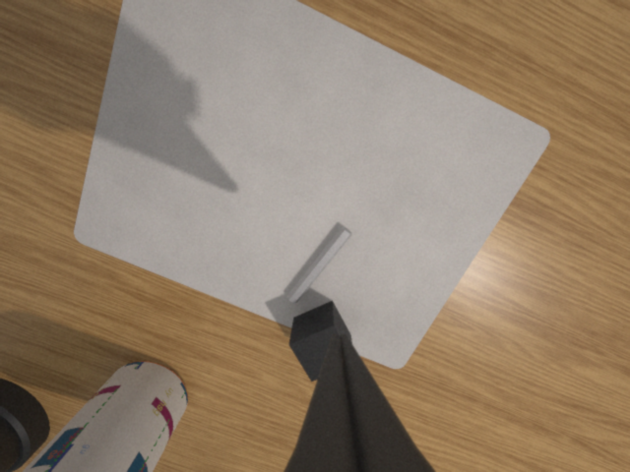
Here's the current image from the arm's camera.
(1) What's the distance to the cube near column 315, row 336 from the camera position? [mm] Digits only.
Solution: 191
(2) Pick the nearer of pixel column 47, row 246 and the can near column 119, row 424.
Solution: can near column 119, row 424
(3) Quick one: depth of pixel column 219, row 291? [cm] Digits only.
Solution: 22.1
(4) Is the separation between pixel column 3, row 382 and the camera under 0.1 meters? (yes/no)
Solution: No
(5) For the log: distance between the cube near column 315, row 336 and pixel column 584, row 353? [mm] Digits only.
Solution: 217
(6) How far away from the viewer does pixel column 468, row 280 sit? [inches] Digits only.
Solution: 8.5
